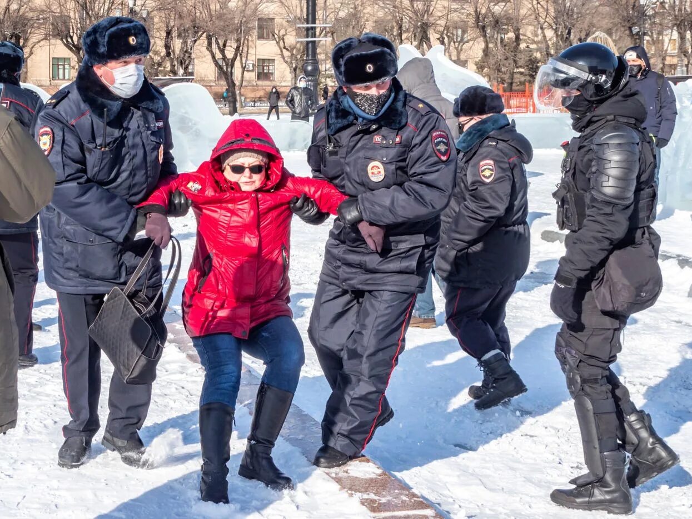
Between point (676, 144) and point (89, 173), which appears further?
point (676, 144)

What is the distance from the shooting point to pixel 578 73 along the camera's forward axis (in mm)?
3817

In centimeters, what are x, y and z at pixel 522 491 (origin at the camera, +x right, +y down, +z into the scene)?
(79, 105, 405)

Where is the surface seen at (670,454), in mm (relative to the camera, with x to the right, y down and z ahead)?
(1462, 880, 4042)

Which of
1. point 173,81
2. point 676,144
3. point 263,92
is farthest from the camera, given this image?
point 263,92

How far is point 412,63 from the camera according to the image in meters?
7.39

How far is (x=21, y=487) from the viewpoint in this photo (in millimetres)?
3626

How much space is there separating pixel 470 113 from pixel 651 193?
1.54m

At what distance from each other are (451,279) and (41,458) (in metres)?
2.40

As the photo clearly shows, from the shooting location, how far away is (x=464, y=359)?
600cm

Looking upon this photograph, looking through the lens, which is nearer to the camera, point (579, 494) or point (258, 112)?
point (579, 494)

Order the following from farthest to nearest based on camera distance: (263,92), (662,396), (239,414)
(263,92) → (662,396) → (239,414)

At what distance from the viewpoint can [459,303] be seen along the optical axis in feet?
16.8

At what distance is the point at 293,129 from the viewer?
1784cm

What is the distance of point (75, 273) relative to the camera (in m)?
3.77

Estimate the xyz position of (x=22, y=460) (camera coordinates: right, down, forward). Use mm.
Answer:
(-1409, 878, 3911)

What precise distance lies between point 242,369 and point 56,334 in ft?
5.57

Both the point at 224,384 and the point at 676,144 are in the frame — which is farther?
the point at 676,144

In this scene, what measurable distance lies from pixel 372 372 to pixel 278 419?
1.70 feet

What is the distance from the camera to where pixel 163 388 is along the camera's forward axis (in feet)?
16.3

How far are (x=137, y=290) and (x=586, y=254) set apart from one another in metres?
1.91

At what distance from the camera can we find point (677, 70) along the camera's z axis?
45.5 meters

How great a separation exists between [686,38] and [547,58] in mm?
8967
